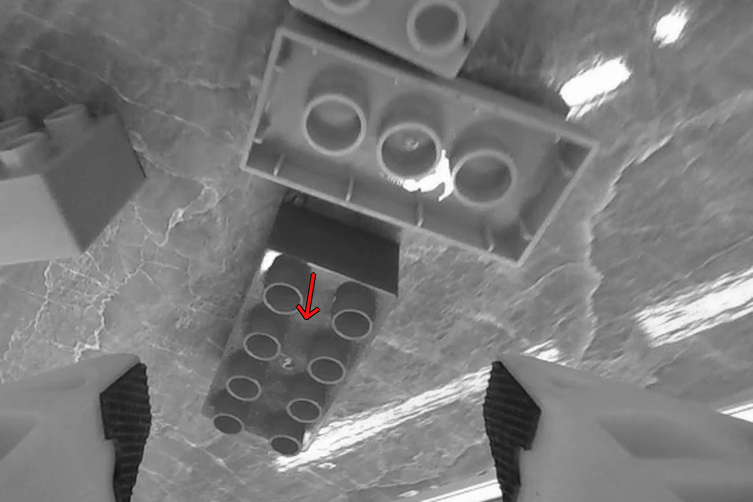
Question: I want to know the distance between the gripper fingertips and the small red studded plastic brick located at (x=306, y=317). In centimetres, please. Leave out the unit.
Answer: 3

